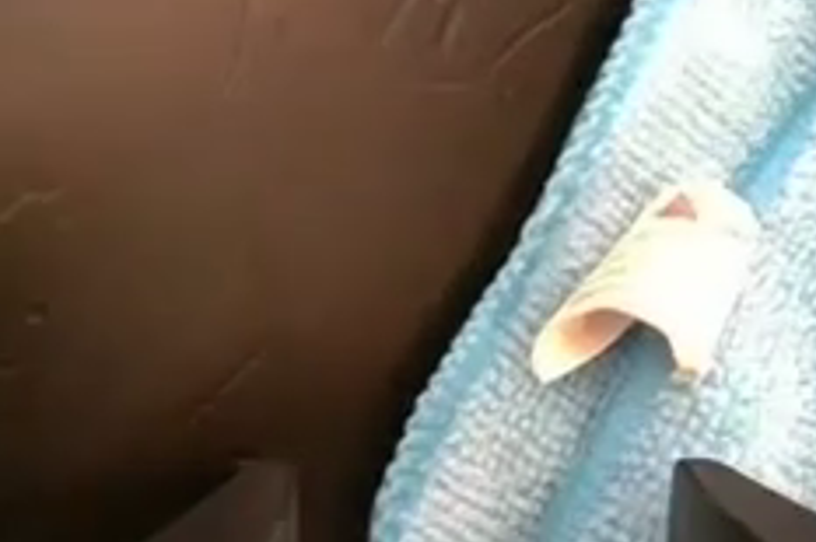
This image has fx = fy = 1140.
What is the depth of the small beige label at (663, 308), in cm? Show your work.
Physical size ≈ 1.5 cm
Edge pixels: (603, 258), (713, 351)
Size in the image = √((713 - 603)² + (351 - 258)²) = 144 px
Depth = focal length × physical size / size in the image = 1140 × 1.5 / 144 = 11.9 cm
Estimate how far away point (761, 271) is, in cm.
12.2
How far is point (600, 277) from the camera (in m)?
0.115
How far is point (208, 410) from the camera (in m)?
0.113
